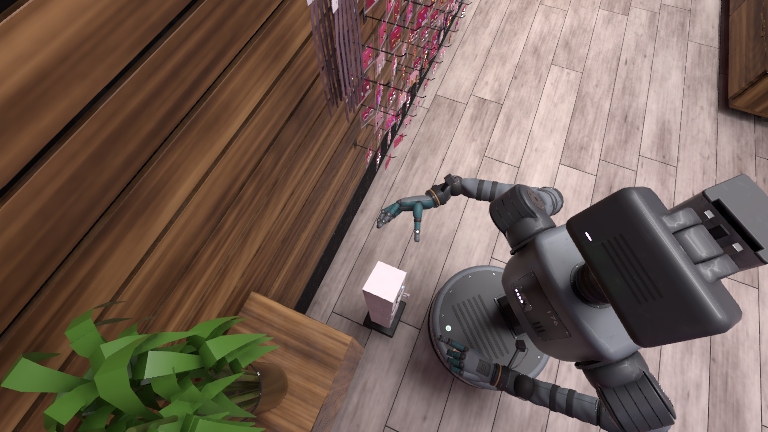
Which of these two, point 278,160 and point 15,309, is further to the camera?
point 278,160

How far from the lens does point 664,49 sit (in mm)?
2123

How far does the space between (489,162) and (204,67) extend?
1528 mm

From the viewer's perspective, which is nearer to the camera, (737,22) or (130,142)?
(130,142)

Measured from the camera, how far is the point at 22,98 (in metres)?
0.31

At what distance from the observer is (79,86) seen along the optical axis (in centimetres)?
35.2

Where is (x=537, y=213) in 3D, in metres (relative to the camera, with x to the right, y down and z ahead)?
(0.295, -0.005, 0.649)

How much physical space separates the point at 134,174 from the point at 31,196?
11.2cm

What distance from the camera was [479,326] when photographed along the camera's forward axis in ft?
4.05

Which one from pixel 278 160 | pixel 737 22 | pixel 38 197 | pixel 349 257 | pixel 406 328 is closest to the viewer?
pixel 38 197

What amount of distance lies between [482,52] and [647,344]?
2100 millimetres

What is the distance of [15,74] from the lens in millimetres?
302

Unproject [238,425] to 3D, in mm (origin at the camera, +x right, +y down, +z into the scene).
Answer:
(-172, 248, 400)

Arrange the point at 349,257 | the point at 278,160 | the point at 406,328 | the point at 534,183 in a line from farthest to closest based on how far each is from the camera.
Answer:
the point at 534,183 > the point at 349,257 > the point at 406,328 > the point at 278,160

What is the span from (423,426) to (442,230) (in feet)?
2.68

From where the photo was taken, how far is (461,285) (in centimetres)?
129.5

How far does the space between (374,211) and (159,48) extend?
128.1 centimetres

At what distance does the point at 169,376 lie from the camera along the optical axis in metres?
0.38

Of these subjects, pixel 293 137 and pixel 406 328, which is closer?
pixel 293 137

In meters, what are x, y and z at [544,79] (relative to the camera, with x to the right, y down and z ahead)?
(0.960, -0.816, 2.019)

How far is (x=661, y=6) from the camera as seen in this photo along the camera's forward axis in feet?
7.51

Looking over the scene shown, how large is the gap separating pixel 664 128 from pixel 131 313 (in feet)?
8.05

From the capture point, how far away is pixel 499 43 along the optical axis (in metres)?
2.14
